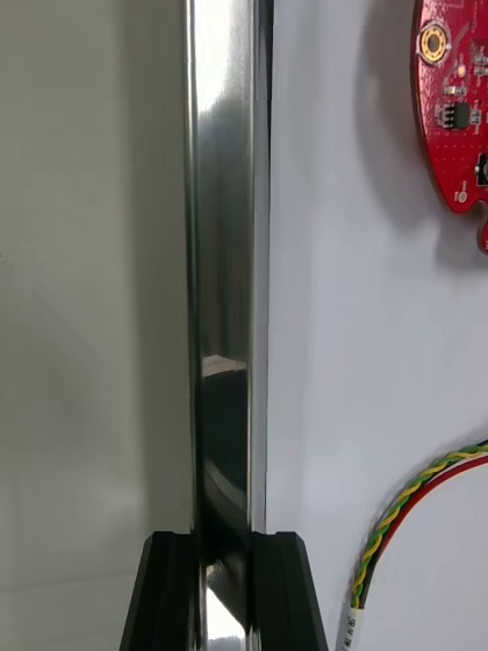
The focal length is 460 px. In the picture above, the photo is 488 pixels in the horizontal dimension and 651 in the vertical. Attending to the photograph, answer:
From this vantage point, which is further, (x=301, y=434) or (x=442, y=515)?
(x=442, y=515)

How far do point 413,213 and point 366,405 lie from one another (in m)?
0.051

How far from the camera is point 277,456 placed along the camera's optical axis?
0.401ft

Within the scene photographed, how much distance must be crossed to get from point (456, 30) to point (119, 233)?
0.288 ft

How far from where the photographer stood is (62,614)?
11.6cm

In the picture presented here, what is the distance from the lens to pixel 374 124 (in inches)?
4.18

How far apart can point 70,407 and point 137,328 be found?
0.024 metres

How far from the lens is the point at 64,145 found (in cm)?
8.9

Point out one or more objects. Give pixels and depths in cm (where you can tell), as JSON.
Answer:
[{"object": "table", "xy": [62, 300], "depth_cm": 9.6}, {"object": "metal tray", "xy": [225, 243]}]

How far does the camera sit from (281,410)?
0.119m

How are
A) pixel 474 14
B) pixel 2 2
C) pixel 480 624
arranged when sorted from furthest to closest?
1. pixel 480 624
2. pixel 474 14
3. pixel 2 2

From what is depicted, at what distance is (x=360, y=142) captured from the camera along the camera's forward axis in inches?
4.18

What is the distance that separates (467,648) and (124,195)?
19.0cm

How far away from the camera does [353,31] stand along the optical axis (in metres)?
0.099

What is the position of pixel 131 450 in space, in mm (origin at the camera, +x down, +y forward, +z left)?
(30, 109, 27)

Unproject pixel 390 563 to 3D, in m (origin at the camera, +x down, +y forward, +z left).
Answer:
(0.075, 0.145, -0.046)

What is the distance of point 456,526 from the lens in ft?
0.486

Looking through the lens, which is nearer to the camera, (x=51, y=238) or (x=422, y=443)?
(x=51, y=238)
